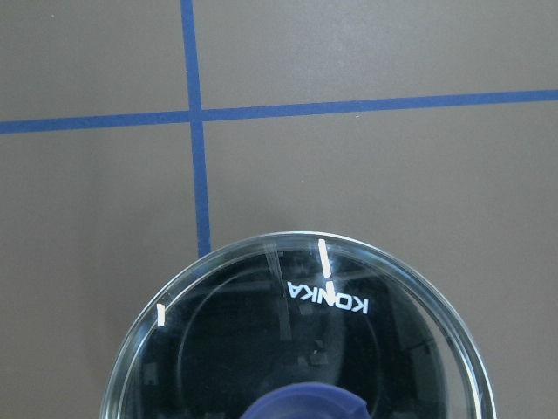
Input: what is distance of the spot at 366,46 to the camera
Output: About 0.350 meters from the camera.
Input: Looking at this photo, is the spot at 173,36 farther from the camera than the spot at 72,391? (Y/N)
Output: Y.
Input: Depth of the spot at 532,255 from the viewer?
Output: Around 0.330 meters.
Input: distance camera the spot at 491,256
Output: 0.328 meters from the camera.
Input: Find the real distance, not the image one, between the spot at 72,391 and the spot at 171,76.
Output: Close to 0.254 meters.
